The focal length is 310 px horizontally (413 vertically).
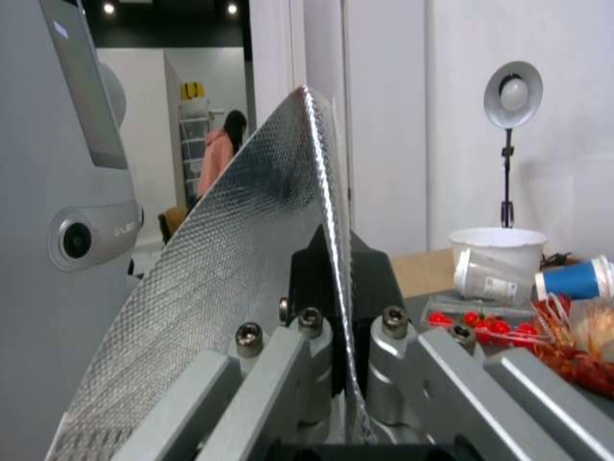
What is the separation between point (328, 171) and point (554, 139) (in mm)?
1090

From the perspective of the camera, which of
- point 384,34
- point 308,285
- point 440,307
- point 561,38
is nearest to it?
point 308,285

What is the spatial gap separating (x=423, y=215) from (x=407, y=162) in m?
0.210

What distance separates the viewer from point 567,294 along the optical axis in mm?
590

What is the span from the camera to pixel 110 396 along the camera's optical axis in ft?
0.441

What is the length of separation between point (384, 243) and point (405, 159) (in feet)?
1.043

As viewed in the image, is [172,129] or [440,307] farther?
[172,129]

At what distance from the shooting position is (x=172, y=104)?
3.610 m

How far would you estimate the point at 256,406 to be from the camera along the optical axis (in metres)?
0.065

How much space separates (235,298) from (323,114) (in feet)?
0.271

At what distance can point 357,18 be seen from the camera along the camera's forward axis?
138.0 cm

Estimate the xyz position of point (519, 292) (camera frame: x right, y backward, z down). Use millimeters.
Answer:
(439, -637, 93)

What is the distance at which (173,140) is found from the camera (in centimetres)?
358.8

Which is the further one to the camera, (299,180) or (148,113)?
(148,113)

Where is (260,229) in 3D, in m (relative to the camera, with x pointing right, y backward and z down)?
(-0.024, -0.158, -0.001)

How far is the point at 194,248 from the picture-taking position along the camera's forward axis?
0.149 metres

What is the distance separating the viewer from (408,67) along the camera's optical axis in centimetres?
142.8

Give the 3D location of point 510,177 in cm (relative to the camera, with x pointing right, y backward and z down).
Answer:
(70.4, -106.7, -14.6)

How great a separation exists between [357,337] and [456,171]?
4.587ft

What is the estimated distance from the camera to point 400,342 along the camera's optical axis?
91 millimetres

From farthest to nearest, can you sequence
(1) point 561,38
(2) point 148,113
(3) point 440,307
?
(2) point 148,113
(1) point 561,38
(3) point 440,307

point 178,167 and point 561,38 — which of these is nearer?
point 561,38

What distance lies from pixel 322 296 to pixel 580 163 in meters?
1.043
